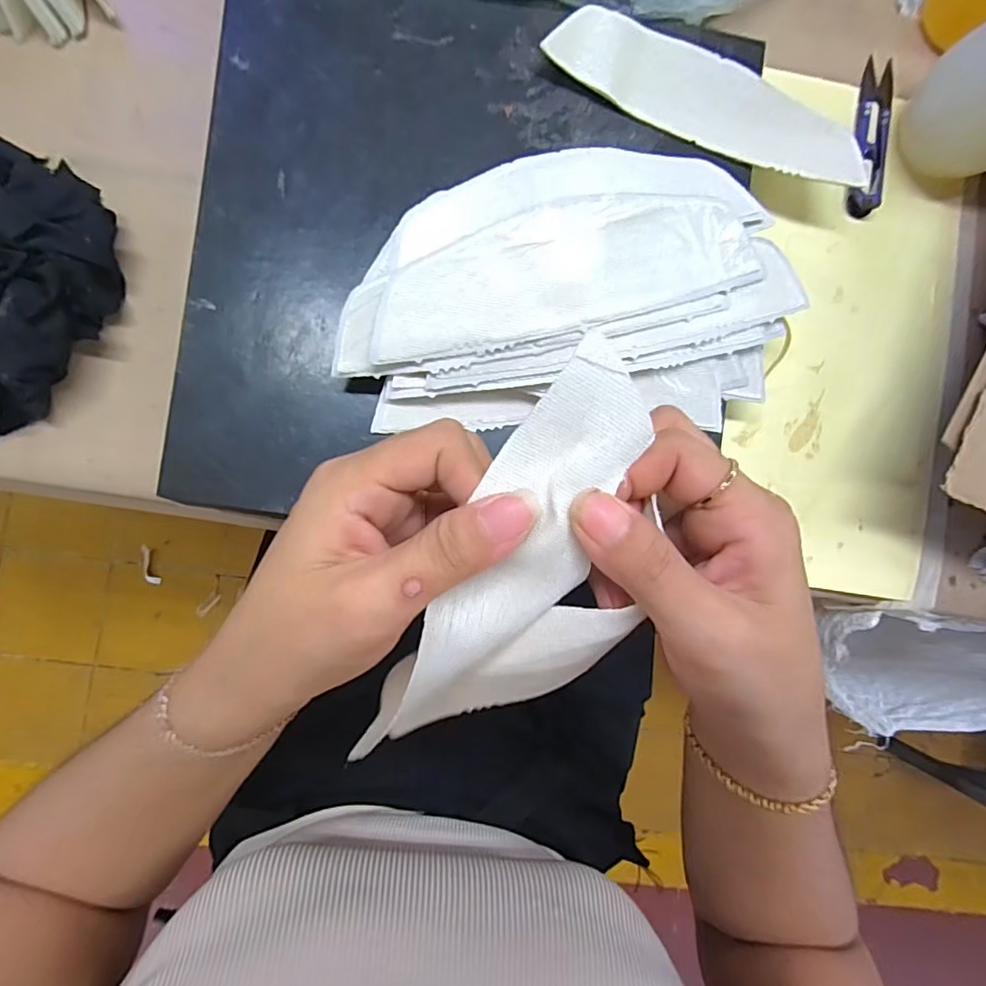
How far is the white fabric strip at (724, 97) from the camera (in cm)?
29.2
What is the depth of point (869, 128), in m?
0.326
